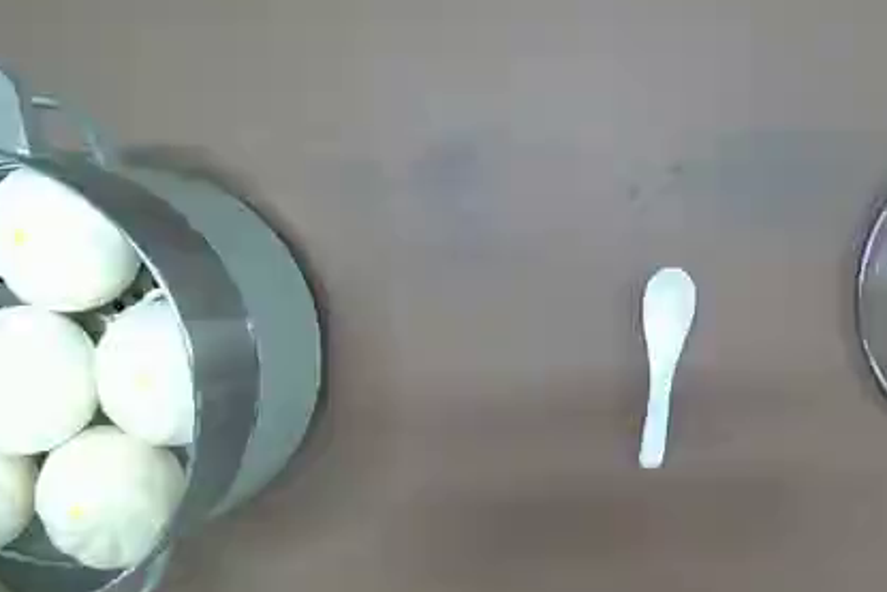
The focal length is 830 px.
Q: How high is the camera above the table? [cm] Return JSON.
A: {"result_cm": 59.1}
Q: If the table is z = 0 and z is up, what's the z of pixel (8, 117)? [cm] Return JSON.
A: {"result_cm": 19.5}
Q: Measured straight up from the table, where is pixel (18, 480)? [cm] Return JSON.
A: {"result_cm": 15.8}
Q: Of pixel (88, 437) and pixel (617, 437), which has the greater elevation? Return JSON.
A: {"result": "pixel (88, 437)"}
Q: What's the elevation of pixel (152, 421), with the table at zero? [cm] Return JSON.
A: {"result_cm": 17.6}
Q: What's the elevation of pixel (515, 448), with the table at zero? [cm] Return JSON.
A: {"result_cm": 0.0}
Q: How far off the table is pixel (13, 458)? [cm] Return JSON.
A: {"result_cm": 15.8}
